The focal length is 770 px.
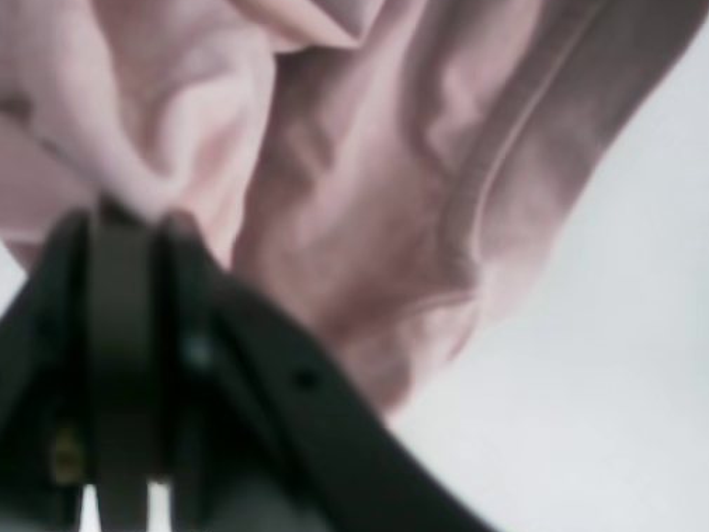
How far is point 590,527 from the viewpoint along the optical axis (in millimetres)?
204

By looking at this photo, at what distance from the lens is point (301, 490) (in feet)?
0.23

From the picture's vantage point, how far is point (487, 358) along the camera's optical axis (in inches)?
8.08

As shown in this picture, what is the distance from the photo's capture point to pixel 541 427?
20.5 centimetres

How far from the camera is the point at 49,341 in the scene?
8.6cm

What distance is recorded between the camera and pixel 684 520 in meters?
0.21

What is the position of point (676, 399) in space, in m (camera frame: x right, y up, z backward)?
(0.073, -0.032, -0.208)

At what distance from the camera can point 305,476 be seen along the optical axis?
71 mm

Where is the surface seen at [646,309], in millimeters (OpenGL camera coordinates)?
(67, -11, -209)

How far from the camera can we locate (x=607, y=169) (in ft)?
0.70

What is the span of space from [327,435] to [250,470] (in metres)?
0.01

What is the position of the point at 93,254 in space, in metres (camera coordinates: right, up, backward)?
(-0.035, 0.002, -0.098)

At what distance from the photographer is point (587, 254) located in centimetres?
21.0
